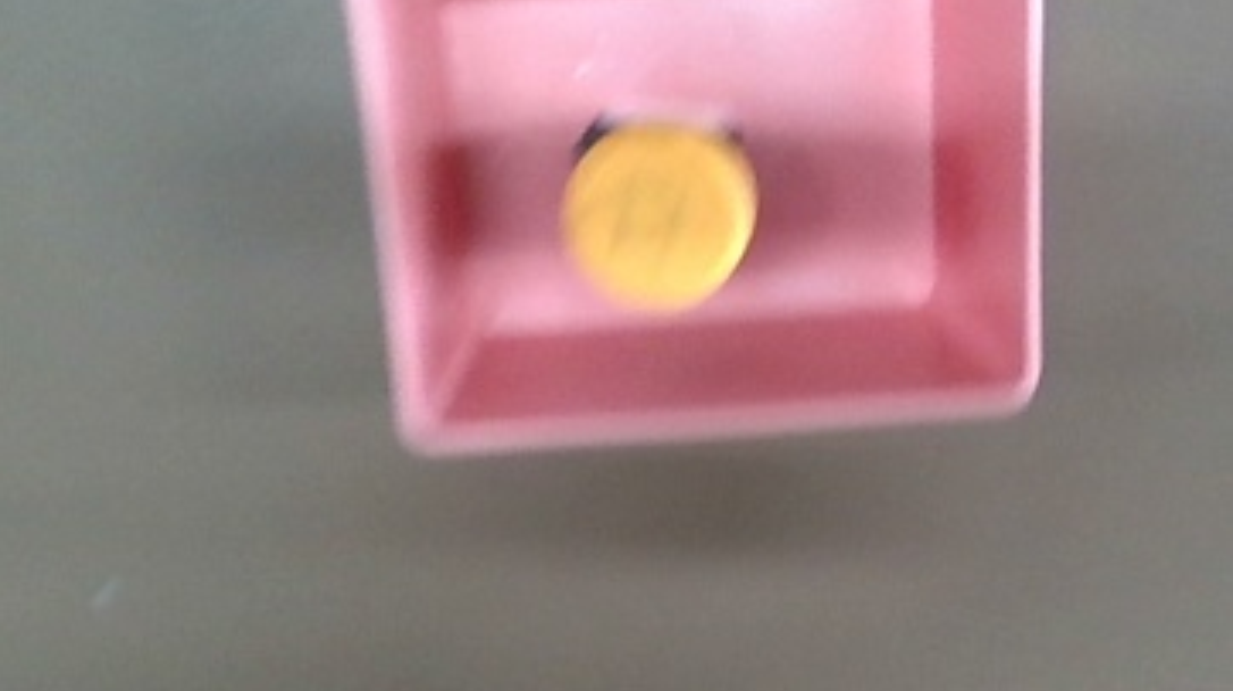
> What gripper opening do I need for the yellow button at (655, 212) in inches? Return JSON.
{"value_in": 1.6}
